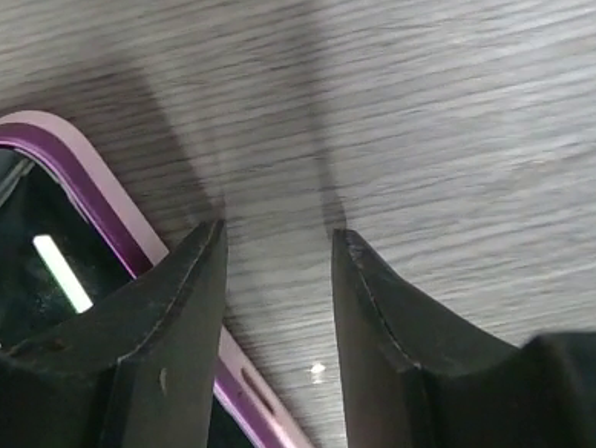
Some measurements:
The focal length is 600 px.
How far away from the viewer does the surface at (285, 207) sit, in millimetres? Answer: 150
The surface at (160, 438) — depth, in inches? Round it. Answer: 3
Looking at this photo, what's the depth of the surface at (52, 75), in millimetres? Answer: 133
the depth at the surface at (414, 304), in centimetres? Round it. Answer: 9
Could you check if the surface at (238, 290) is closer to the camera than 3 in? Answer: nope
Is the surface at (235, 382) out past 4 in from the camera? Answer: yep
